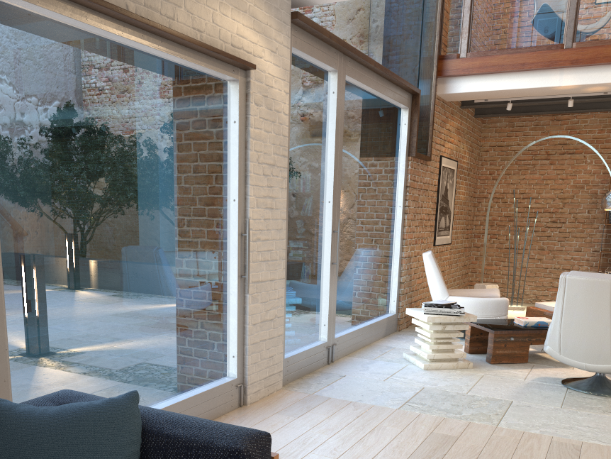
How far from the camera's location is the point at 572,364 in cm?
496

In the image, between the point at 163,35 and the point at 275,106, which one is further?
the point at 275,106

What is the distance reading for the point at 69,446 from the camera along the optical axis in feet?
6.27

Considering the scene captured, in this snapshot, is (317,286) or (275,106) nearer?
(275,106)

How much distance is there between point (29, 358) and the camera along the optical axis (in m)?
2.77

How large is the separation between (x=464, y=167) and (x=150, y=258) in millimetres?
7241

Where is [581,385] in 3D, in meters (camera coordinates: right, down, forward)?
(2.30, 1.29, 5.07)

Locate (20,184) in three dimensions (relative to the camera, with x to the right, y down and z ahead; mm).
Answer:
(-1252, -193, 2765)

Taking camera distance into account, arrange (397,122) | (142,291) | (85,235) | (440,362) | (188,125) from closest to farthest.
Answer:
1. (85,235)
2. (142,291)
3. (188,125)
4. (440,362)
5. (397,122)

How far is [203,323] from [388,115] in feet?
12.5

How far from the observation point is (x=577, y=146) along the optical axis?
10.2m

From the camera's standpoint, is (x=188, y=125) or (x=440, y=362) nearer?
(x=188, y=125)

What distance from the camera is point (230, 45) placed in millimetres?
4062

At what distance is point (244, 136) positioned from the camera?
4287 mm

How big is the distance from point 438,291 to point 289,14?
360 centimetres

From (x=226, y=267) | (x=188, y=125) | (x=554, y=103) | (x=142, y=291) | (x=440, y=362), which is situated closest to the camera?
(x=142, y=291)

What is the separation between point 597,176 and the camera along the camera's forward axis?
10.0 metres

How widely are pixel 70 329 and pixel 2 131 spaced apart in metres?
0.95

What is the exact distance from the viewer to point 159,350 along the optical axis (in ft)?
11.8

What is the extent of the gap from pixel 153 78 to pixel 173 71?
186mm

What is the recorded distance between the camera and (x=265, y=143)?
14.7 feet

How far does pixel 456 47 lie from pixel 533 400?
4830 millimetres

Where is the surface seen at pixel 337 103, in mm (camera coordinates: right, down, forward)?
(266, -1051, 5607)
